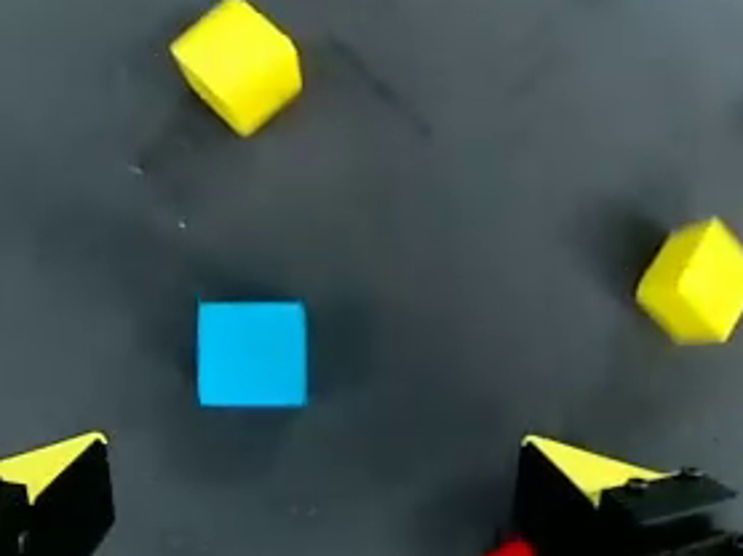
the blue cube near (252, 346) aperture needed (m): 0.030
